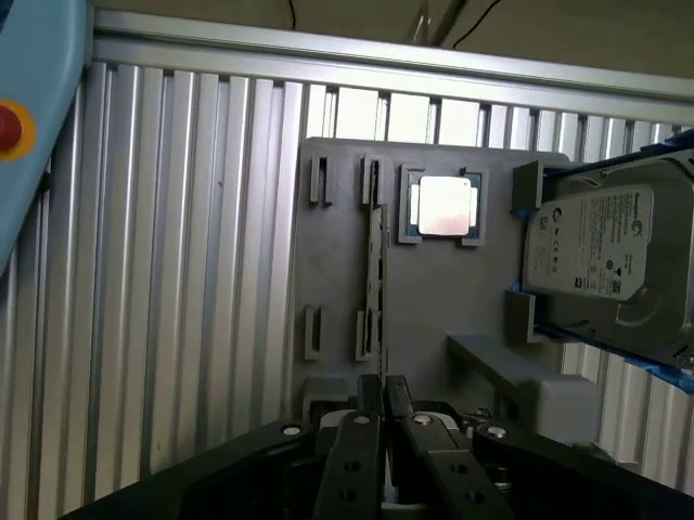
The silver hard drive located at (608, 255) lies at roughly 23.2 cm from the camera.
